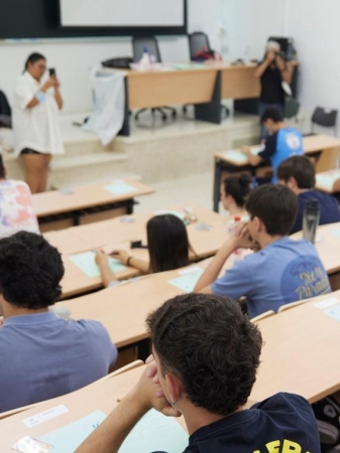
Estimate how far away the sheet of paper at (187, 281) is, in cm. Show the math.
Edges: (199, 267), (185, 292)
Real size ≈ 14.5 cm
Apparent size = √((199 − 185)² + (292 − 267)²) = 29 px
Focal length ≈ 590 px
Distance = focal length × real size ÷ apparent size = 590 × 14.5 ÷ 29 = 295.0 cm
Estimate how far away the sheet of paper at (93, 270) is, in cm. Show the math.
Edges: (70, 257), (126, 268)
Real size ≈ 32.7 cm
Apparent size = √((126 − 70)² + (268 − 257)²) = 57 px
Distance = focal length × real size ÷ apparent size = 590 × 32.7 ÷ 57 = 338.5 cm
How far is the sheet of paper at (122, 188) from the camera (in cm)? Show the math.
Edges: (103, 186), (137, 188)
Real size ≈ 27.8 cm
Apparent size = √((137 − 103)² + (188 − 186)²) = 34 px
Distance = focal length × real size ÷ apparent size = 590 × 27.8 ÷ 34 = 482.4 cm
